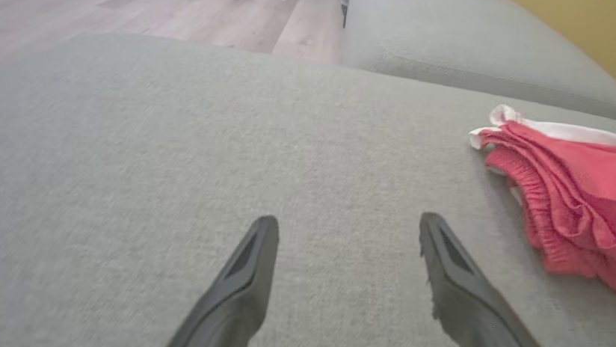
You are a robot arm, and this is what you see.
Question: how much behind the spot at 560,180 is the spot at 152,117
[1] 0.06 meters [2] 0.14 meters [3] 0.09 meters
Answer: 3

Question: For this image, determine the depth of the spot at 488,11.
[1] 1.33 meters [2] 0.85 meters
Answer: 2

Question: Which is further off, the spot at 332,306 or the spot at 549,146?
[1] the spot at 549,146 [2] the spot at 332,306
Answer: 1

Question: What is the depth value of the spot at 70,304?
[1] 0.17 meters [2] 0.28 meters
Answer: 1

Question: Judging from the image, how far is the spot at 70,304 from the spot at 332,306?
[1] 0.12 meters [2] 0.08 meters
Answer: 1

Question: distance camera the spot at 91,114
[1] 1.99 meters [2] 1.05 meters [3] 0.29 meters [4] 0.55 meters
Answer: 3

